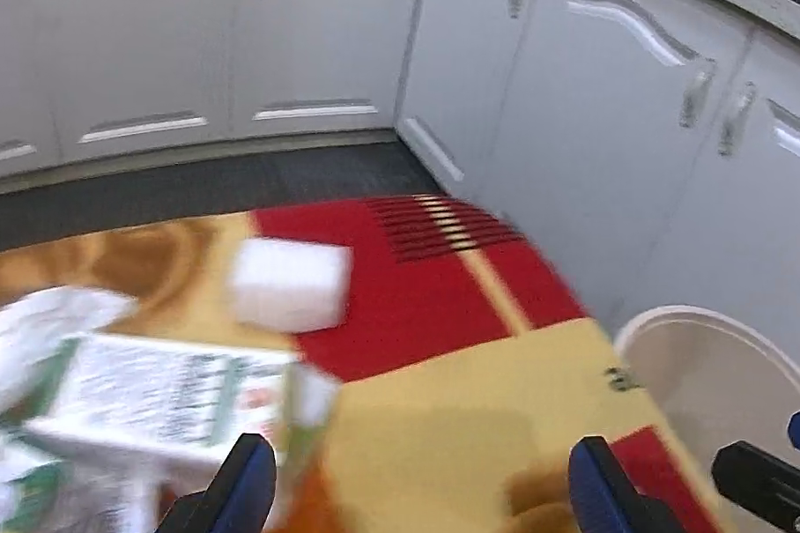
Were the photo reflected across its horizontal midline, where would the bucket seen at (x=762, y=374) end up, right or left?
right
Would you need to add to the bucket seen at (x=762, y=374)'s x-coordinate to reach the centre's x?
no
